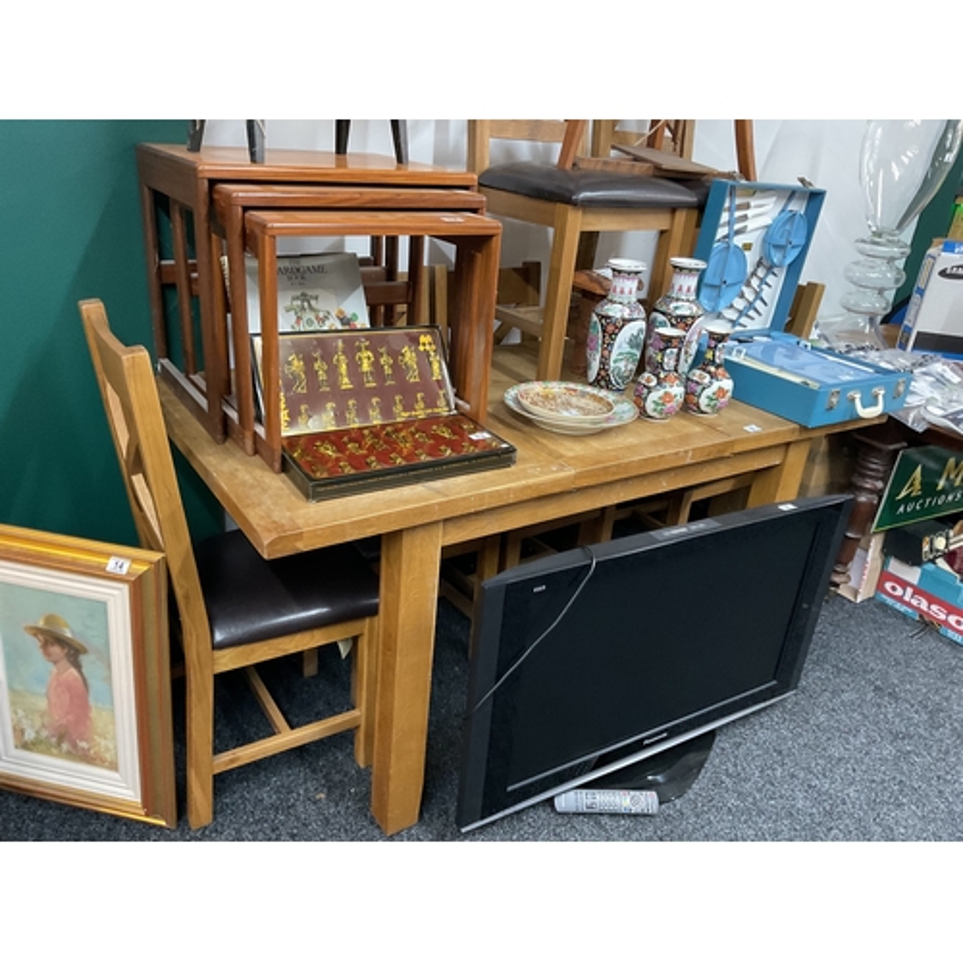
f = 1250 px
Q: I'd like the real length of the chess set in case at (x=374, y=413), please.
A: 0.45 m.
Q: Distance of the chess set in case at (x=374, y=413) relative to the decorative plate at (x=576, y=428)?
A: 0.36 m.
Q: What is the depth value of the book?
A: 2.25 m.
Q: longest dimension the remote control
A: 0.19 m.
